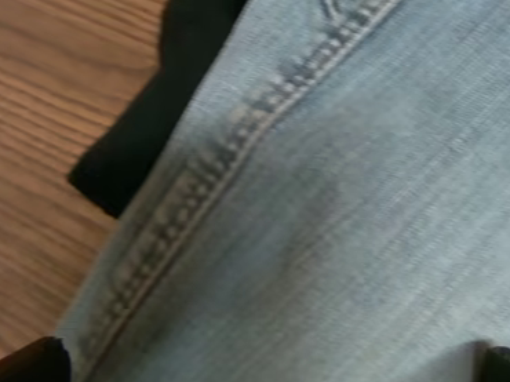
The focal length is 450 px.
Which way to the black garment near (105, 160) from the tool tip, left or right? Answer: left
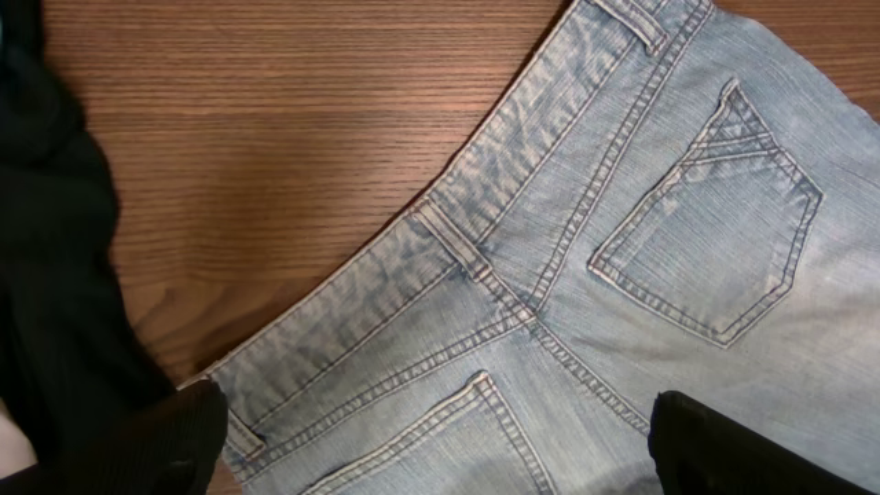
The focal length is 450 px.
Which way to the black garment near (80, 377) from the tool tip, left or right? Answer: left
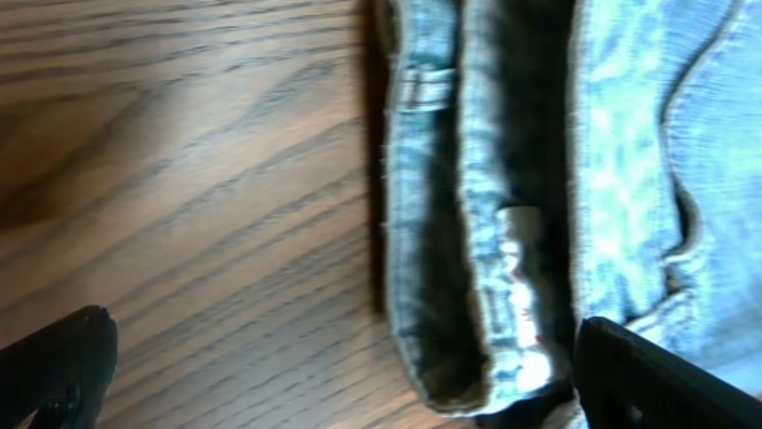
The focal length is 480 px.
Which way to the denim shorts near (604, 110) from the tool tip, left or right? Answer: right
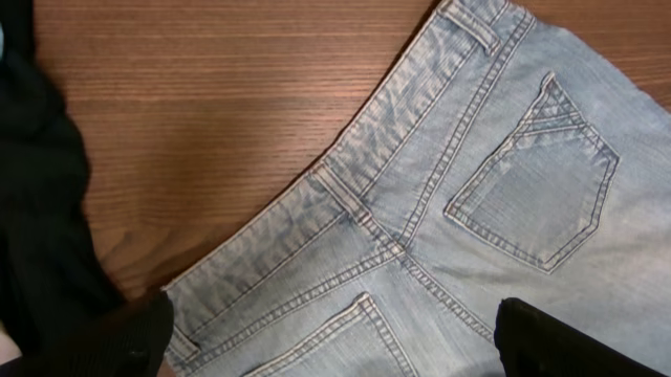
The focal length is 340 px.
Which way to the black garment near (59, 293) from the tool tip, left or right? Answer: left
